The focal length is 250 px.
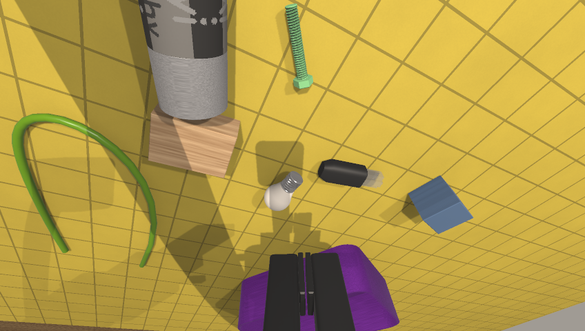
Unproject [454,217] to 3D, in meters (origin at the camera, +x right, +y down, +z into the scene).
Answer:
(0.124, 0.040, 0.190)

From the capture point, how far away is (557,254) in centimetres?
30.6

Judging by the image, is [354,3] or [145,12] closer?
[145,12]

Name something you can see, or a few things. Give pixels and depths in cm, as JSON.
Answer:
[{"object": "block", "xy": [192, 142], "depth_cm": 14.0}, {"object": "tray", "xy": [355, 281], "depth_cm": 23.0}, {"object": "bolt", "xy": [297, 48], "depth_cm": 12.3}, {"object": "plug", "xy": [349, 174], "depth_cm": 17.5}, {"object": "bulb", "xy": [282, 192], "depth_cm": 17.8}, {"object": "cube", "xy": [439, 205], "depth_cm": 18.7}]

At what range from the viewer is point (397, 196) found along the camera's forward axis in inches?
8.40

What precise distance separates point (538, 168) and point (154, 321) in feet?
1.604

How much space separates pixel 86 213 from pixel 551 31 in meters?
0.333

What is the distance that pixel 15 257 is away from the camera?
0.236m

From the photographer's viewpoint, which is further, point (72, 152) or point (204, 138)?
point (72, 152)

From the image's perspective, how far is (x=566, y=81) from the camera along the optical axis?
152 millimetres

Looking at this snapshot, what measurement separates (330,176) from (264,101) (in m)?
0.069

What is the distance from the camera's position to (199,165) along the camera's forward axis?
15.2cm

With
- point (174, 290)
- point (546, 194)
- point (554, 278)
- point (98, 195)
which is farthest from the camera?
point (554, 278)

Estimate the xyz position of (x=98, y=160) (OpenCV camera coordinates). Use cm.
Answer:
(-13.2, -0.4, 16.8)

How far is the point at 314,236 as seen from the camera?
24.5 cm

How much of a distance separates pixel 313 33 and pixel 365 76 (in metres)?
0.039

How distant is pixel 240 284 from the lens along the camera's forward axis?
0.998ft

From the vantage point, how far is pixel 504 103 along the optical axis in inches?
6.28
